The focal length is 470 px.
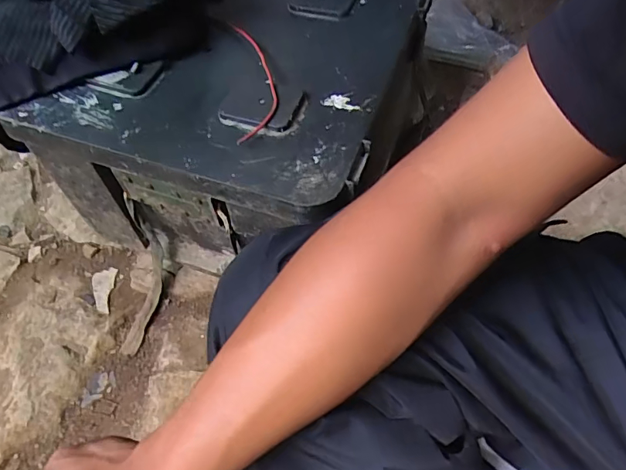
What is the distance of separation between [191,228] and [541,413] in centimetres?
39.9

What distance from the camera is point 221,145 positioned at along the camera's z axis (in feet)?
1.39

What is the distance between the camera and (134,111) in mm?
442

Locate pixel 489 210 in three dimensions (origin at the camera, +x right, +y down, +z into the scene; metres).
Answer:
(0.093, -0.013, 0.247)

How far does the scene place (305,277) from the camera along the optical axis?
268 mm

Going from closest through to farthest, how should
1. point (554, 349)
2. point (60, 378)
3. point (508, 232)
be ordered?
point (508, 232)
point (554, 349)
point (60, 378)

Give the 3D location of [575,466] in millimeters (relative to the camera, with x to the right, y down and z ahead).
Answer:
(187, 165, 335)

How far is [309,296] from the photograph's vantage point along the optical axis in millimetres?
262

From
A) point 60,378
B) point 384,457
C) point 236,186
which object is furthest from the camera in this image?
point 60,378

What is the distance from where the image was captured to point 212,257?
0.59 meters

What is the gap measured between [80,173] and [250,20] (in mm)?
246

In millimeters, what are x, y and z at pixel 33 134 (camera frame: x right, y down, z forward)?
(-262, -94, 442)

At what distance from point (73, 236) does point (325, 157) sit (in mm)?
414

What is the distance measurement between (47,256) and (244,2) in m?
0.41

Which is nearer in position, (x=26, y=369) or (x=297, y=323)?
(x=297, y=323)

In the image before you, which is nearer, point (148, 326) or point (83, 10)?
point (83, 10)

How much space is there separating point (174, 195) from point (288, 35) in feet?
0.68

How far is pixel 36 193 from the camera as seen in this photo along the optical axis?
693mm

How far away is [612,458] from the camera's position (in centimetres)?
33.6

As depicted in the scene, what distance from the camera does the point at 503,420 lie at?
12.97 inches

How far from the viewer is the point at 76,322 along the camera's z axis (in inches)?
22.33

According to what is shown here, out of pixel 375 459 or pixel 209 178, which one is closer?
pixel 375 459

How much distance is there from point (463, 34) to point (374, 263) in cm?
70.6
